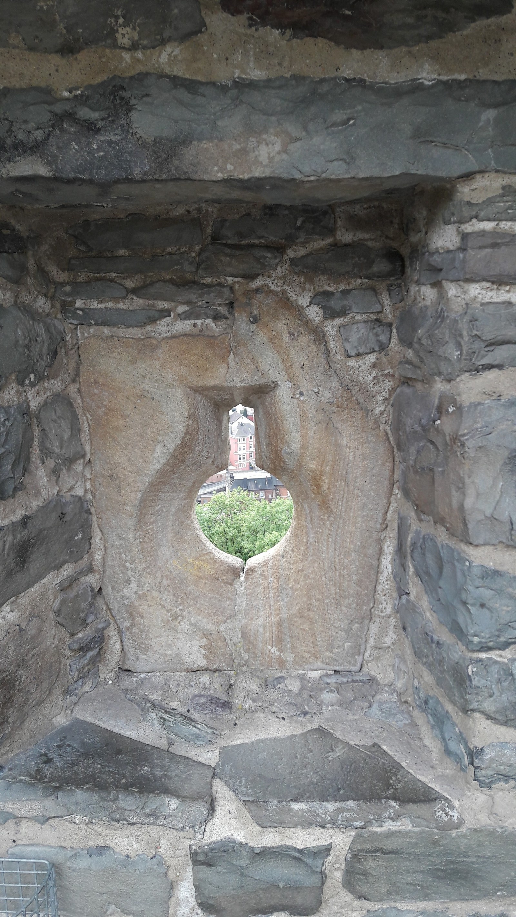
[request] Identify the one closer to the camera: the point at (348, 576) or the point at (466, 475).
[reply] the point at (466, 475)
[request] Length of the straight line joining the point at (466, 475) and the flat slab stone at (328, 783)? No need to be exact.
[reply] approx. 0.6 meters
[request] Work out how far the flat slab stone at (328, 783) is from the camera's viewpoint. No need to be exact.
[reply] approx. 1.2 meters
[request] what is distance of the point at (55, 260) to the camera
No need to be exact.
[reply] approx. 1.3 meters
[request] how far away is the point at (348, 576) from the point at (245, 768)
No need to be exact.
[reply] approx. 0.4 meters
[request] Distance of the point at (245, 768) from the lens? No need to be exact.
[reply] approx. 1.3 meters
